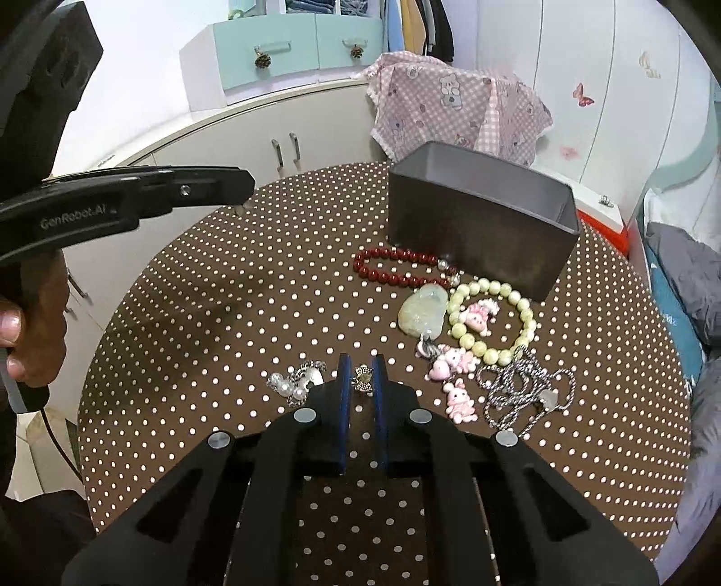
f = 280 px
### What's the depth to the spot at pixel (206, 330), in m? Leave out the unit.
0.179

### Estimate how far from the lens the spot at pixel (446, 149) is. In m, please. Leave out the unit.
0.229

### Roughly how far is the spot at pixel (446, 149) from the spot at pixel (226, 380) in the actual scene, in m? Leave out the unit.
0.263

### What distance is the spot at pixel (434, 219) from the camera at, in m? Leave out the unit.
0.192

### I need to know if the spot at pixel (226, 380) is closer than 0.07 m to the camera.
no

### Find the depth of the spot at pixel (516, 212). In m, please. Leave out the unit.
0.151

### What distance is there between the spot at pixel (153, 426) and the spot at pixel (516, 212), in m? Leave out the unit.
0.270

### I'm wondering how far the spot at pixel (206, 330) is from the spot at pixel (434, 219). In m, please. Leave out the unit.
0.184

